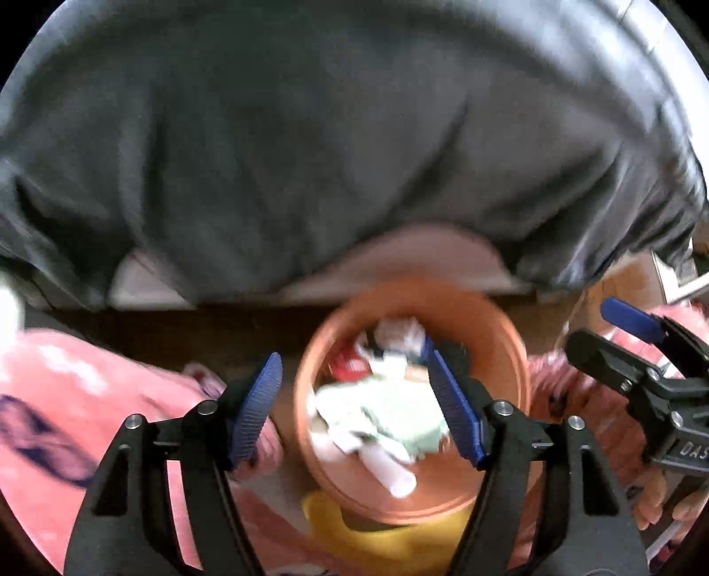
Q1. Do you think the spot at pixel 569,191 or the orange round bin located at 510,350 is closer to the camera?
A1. It looks like the spot at pixel 569,191 is nearer.

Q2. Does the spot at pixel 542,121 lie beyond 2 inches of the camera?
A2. Yes

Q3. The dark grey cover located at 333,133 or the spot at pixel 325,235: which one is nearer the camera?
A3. The closer one is the dark grey cover located at 333,133.

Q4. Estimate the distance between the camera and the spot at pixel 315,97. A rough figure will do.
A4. The spot at pixel 315,97 sits about 3 inches away.

